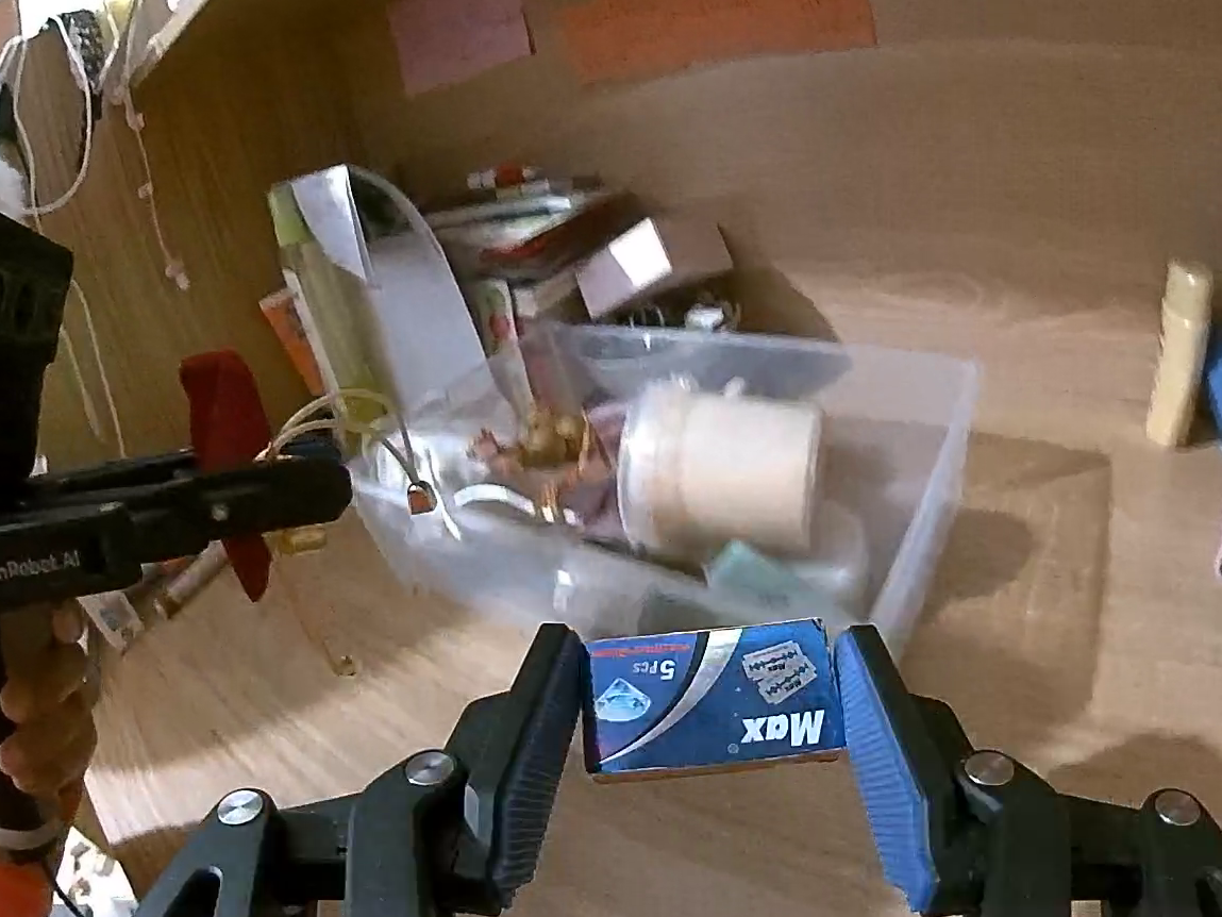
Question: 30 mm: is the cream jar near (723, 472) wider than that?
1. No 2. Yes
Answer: 2.

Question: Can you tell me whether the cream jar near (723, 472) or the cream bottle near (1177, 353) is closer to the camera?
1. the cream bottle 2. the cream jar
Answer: 2.

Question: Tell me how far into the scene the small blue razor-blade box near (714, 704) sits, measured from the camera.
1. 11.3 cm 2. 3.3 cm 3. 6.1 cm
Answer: 1.

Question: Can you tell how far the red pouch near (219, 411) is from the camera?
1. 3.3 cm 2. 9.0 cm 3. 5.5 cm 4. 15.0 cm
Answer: 4.

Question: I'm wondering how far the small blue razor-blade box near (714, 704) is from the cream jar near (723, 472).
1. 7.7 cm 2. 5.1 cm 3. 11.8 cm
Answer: 3.

